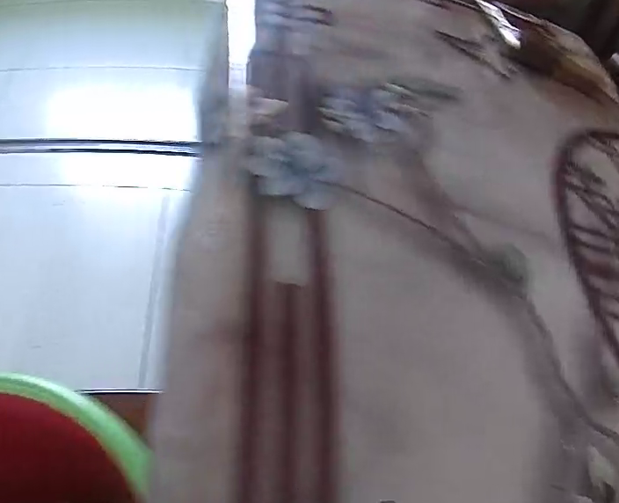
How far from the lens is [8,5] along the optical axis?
1.90 meters

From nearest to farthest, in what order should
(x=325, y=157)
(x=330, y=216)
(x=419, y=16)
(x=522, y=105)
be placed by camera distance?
1. (x=330, y=216)
2. (x=325, y=157)
3. (x=522, y=105)
4. (x=419, y=16)

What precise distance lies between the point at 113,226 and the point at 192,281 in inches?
40.00

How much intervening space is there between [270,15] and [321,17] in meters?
0.05

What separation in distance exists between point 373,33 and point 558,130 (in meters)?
0.19

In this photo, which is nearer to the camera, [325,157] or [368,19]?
[325,157]

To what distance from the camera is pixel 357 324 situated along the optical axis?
0.26 meters

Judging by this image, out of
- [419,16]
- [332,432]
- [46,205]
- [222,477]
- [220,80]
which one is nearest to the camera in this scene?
[222,477]

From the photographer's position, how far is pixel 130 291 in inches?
43.40

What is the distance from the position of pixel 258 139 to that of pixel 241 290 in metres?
0.12

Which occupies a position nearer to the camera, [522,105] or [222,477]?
[222,477]

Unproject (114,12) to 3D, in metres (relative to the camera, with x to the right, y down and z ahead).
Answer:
(-0.698, -0.984, 1.912)

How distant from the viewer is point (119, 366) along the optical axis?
3.235 ft

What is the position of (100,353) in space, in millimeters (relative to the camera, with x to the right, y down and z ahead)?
(-409, 197, 993)

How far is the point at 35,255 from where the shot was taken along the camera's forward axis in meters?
1.11

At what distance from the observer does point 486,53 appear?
52.5 cm

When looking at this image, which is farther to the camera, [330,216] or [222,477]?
[330,216]

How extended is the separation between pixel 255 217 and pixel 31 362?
861mm

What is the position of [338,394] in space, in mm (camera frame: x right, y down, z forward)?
(14, 63, 236)

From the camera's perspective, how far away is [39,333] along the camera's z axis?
3.245 ft

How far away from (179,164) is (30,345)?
0.63m

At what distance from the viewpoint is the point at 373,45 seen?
464 mm

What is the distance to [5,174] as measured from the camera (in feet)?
4.12
